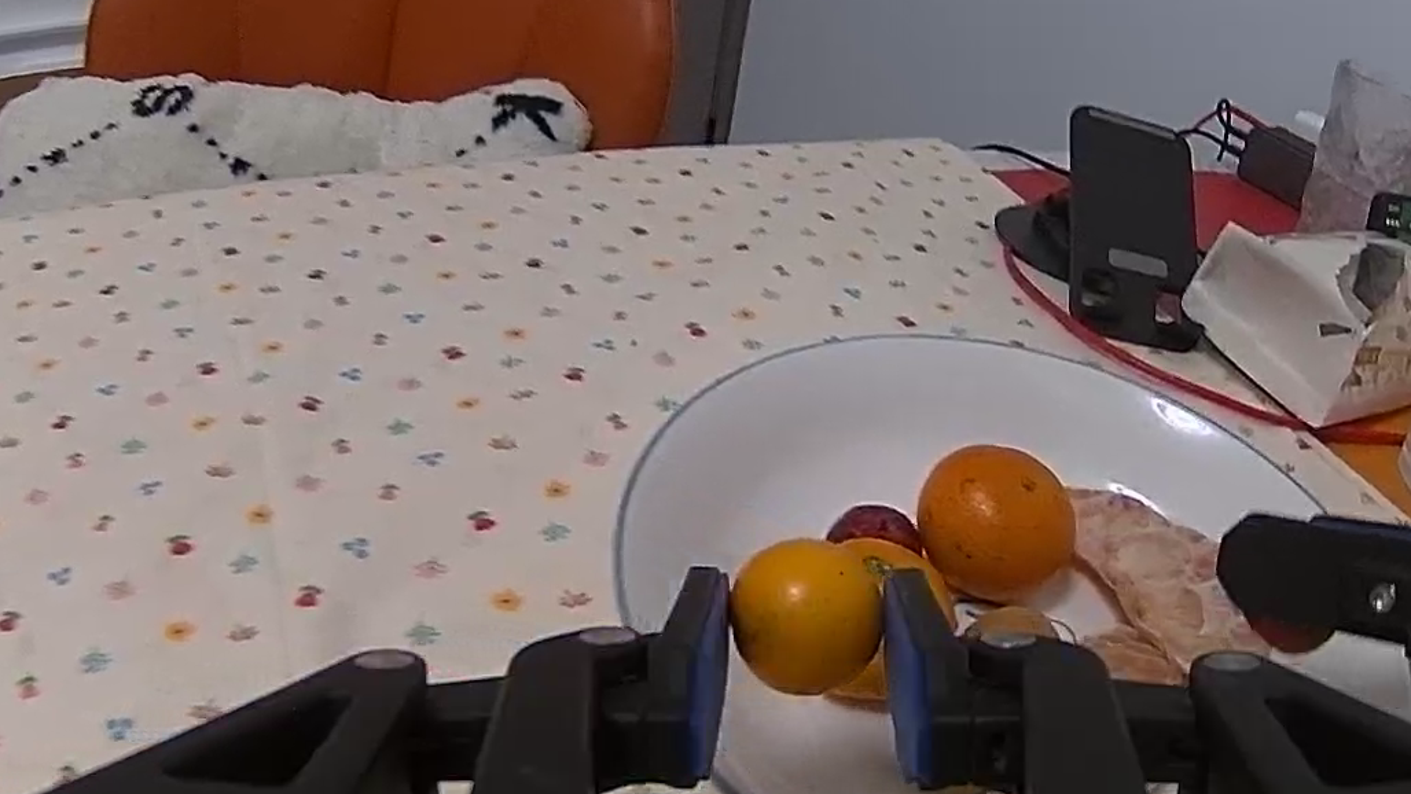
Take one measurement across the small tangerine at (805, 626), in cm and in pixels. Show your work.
Real size ≈ 2.4 cm
Edge pixels: (805, 539), (805, 695)
Size in the image = 695 − 539 = 156 px
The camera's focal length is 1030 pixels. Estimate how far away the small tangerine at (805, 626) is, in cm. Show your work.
Depth = focal length × real size / size in the image = 1030 × 2.4 / 156 = 15.8 cm
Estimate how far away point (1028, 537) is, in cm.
25.6
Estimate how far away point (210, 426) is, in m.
0.281
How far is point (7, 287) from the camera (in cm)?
31.7
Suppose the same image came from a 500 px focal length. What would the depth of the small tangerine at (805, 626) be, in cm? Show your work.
Depth = focal length × real size / size in the image = 500 × 2.4 / 156 = 7.7 cm
